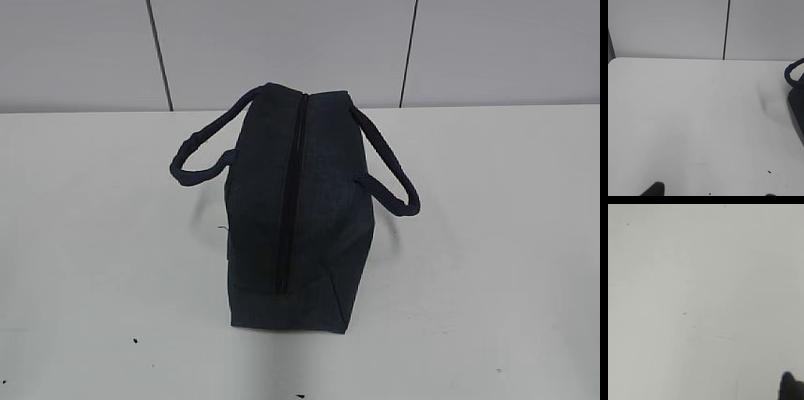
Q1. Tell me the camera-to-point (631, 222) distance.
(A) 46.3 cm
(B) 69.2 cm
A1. A

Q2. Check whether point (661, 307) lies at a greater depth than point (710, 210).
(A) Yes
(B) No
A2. B

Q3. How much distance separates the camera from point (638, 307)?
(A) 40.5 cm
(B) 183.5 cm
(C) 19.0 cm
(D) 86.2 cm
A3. A

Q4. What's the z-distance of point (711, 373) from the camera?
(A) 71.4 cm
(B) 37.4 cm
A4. B

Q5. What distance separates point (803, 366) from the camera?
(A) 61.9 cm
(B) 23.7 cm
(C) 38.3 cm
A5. C

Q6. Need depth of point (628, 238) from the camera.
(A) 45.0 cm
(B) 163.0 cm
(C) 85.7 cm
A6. A

